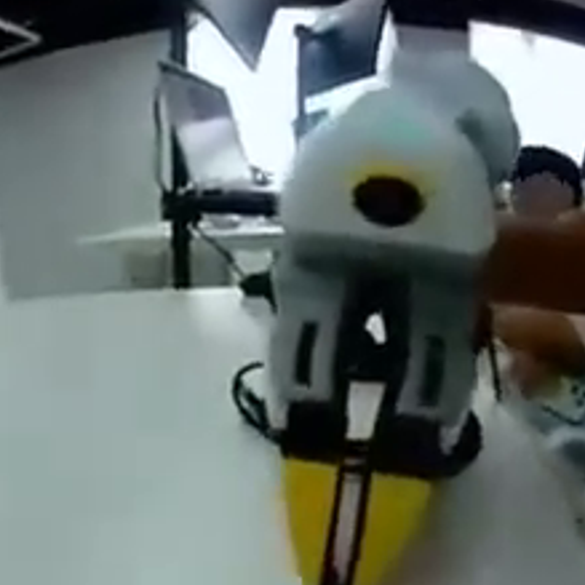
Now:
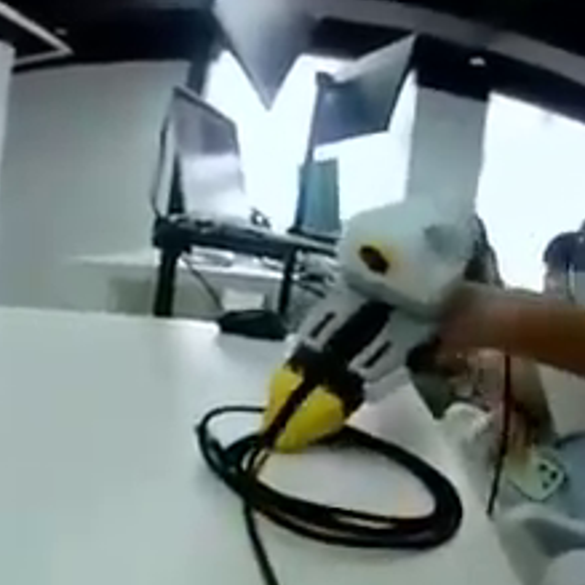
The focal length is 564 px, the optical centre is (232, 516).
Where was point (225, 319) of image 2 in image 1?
[247, 282]
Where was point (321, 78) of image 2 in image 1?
[300, 31]
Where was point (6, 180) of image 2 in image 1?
[1, 175]
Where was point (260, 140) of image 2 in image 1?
[250, 101]
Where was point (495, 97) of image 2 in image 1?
[476, 26]
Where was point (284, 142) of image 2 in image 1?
[274, 100]
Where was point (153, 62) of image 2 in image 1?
[130, 39]
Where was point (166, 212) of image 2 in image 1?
[172, 184]
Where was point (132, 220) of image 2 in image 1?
[137, 195]
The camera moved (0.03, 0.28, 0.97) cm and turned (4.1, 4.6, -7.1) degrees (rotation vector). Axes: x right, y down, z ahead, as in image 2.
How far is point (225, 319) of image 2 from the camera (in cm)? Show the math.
Same point in image 1: (247, 282)
Lens distortion: too large to triangulate
Estimated depth ≈ 74.1 cm
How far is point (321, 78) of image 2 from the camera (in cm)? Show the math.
Same point in image 1: (300, 31)
Lens distortion: too large to triangulate
Estimated depth ≈ 135.9 cm
